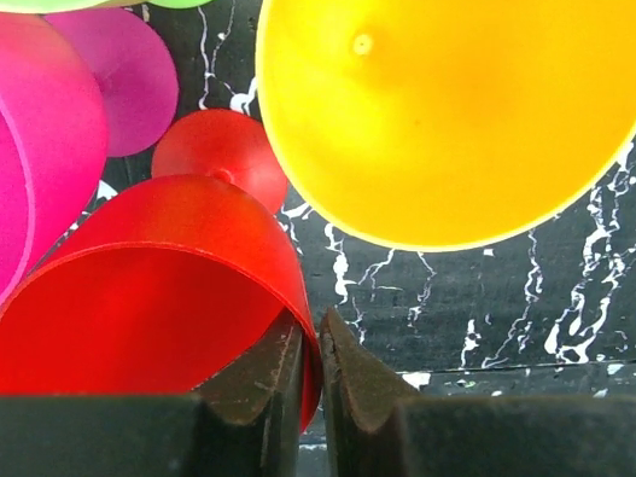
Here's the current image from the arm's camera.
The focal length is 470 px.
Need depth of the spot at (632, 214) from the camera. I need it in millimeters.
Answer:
That's 306 mm.
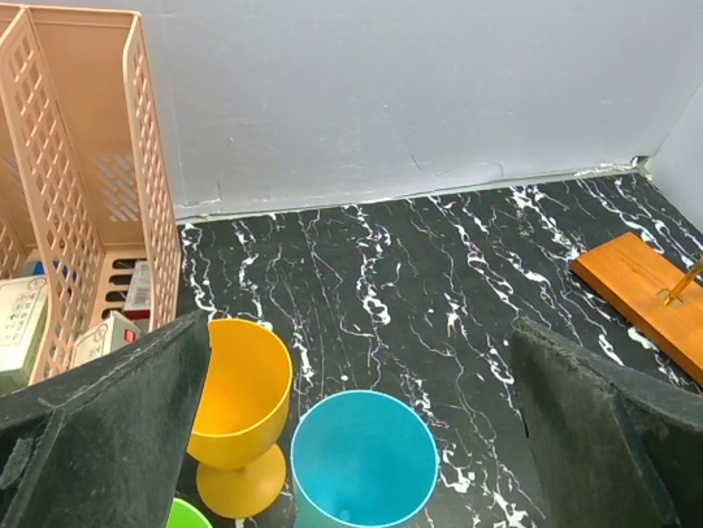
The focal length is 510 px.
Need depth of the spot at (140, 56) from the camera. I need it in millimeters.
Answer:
That's 408 mm.
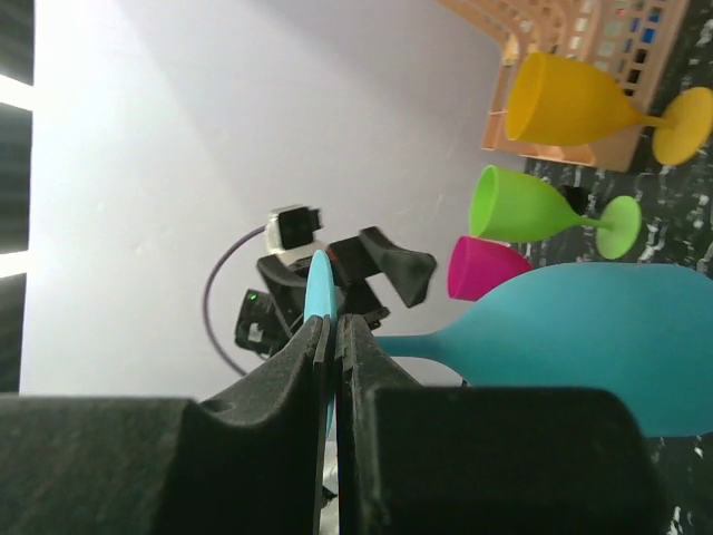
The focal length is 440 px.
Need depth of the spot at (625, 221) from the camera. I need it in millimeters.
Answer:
That's 493 mm.
